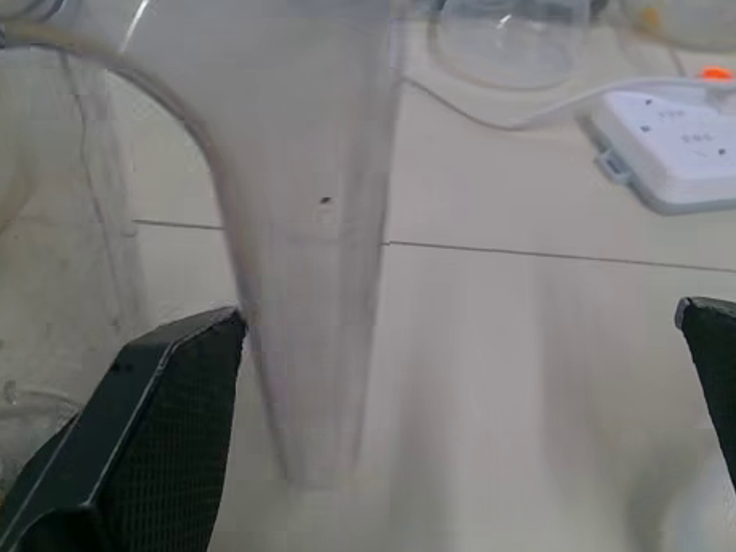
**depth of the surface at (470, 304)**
27.6 cm

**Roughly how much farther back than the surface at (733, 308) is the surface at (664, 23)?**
37.6 cm

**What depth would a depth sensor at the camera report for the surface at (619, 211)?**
33.4 cm

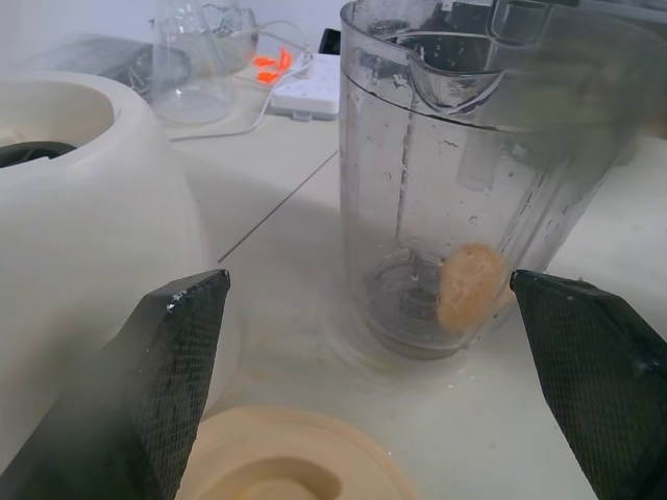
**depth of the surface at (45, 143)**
17.6 cm

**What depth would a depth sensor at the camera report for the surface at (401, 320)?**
21.9 cm

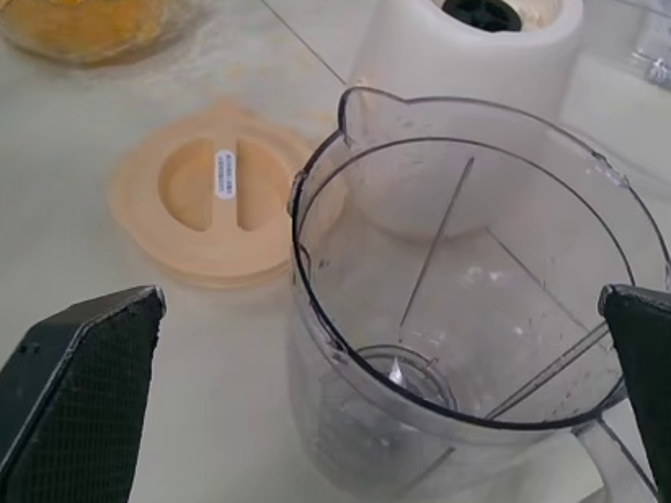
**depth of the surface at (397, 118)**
23.8 cm

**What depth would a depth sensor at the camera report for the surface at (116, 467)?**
8.0 cm

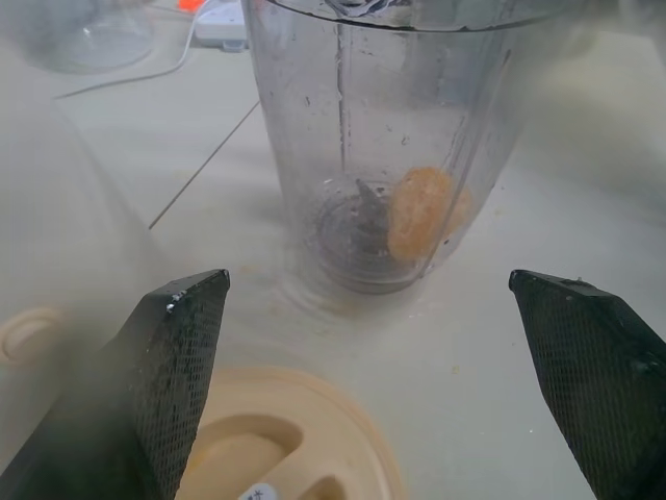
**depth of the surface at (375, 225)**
18.6 cm

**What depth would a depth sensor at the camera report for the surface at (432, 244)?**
20.3 cm

